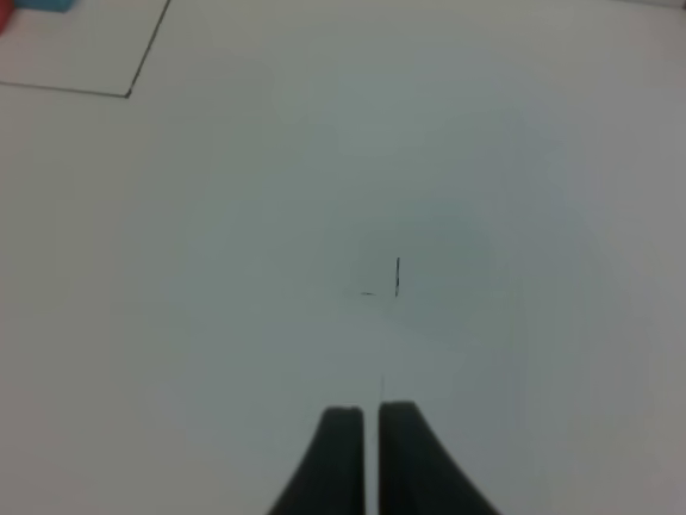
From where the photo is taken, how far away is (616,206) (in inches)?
19.05

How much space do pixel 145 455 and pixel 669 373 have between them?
28.3 cm

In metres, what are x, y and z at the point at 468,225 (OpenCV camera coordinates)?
(0.081, -0.020, 0.464)

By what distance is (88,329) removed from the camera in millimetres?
396

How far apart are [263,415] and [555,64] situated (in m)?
0.382

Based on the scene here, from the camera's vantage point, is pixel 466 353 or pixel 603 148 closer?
pixel 466 353

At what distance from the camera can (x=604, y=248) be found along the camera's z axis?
1.507 ft

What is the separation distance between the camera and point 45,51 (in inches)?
21.15

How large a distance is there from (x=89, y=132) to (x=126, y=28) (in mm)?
114

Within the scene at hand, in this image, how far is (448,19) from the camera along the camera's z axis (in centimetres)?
61.3

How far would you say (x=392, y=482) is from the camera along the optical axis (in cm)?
9.5

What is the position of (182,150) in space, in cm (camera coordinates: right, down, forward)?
(-11.0, -7.3, 49.2)

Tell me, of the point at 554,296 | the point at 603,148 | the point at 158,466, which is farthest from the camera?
the point at 603,148

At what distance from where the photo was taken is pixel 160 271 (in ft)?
1.392

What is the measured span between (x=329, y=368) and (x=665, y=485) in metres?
0.177

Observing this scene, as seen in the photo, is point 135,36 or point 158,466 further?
point 135,36

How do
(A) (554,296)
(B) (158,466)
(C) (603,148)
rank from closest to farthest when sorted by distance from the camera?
(B) (158,466)
(A) (554,296)
(C) (603,148)

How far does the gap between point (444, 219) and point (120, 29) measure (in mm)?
298

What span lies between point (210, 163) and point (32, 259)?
0.128 m

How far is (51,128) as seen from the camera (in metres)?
0.497

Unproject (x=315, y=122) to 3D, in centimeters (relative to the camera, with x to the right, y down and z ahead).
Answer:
(-2.0, -9.8, 51.9)

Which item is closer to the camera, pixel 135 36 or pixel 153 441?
pixel 153 441

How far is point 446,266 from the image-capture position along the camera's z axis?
441 mm
